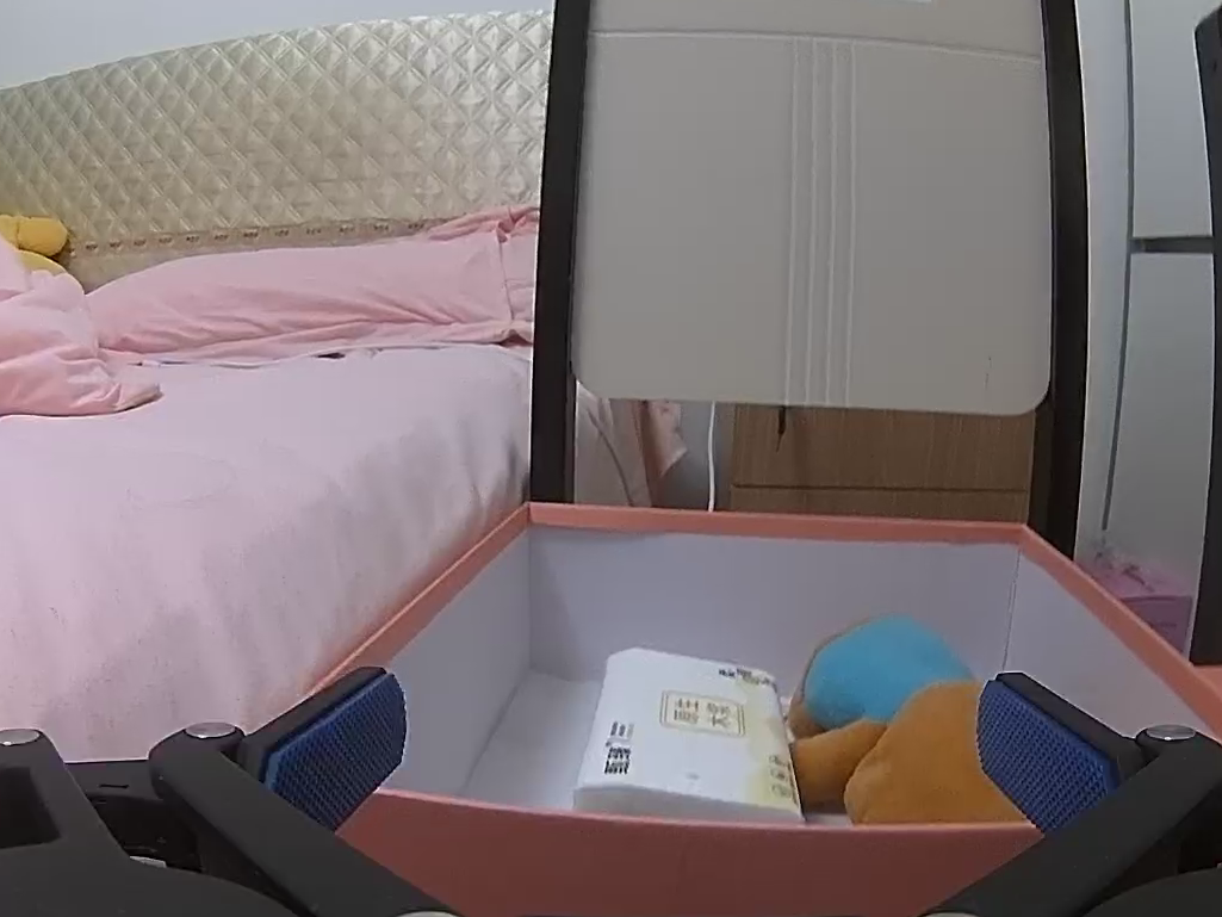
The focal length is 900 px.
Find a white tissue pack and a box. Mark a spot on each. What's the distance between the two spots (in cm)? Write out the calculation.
White tissue pack: at (687, 737), depth ≈ 35.4 cm
Box: at (502, 651), depth ≈ 47.5 cm
Difference across the image ≈ 10.1 cm
Depth difference = 47.5 − 35.4 = 12.1 cm
Total distance = √(difference across the image² + depth difference²) = √(10.1² + 12.1²) = 15.8 cm
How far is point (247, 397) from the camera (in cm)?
54.6
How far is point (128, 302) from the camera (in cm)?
90.7
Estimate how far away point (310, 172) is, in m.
1.24
